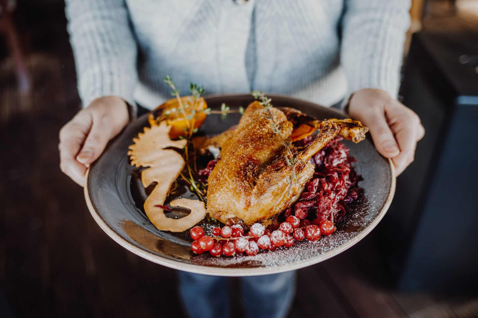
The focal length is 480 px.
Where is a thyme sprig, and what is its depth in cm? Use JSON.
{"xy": [286, 144], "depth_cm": 45.6}
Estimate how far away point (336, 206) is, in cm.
43.0
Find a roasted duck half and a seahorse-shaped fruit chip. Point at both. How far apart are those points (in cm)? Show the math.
Roasted duck half: at (265, 164), depth: about 44.2 cm
Seahorse-shaped fruit chip: at (164, 177), depth: about 47.7 cm
Difference in the image plane: about 9.9 cm
Depth difference = 47.7 - 44.2 = 3.5 cm
Total distance = sqrt(difference in the image plane^2 + depth difference^2) = sqrt(9.9^2 + 3.5^2) = 10.5 cm
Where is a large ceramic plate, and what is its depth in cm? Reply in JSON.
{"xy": [175, 247], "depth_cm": 40.1}
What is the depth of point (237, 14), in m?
0.54
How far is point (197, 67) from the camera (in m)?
0.60
